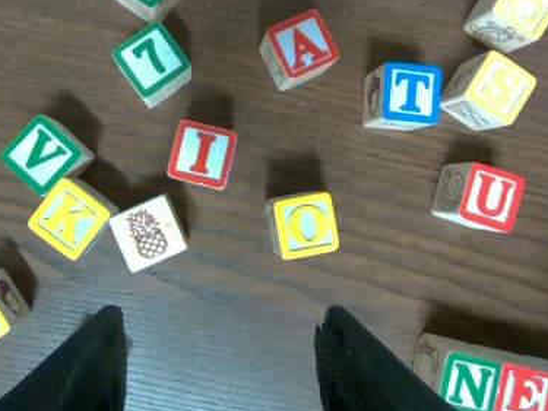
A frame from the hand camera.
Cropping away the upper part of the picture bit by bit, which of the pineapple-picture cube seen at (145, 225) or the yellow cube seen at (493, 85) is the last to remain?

the pineapple-picture cube

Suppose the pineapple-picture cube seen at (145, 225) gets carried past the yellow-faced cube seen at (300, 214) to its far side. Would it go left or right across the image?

right

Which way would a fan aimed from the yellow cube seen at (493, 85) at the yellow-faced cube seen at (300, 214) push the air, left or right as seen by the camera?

left

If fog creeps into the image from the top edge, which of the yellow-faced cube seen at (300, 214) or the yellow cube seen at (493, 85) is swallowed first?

the yellow cube

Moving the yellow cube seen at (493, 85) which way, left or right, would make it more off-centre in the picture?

right

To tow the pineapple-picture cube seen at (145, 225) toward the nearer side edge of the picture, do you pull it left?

yes

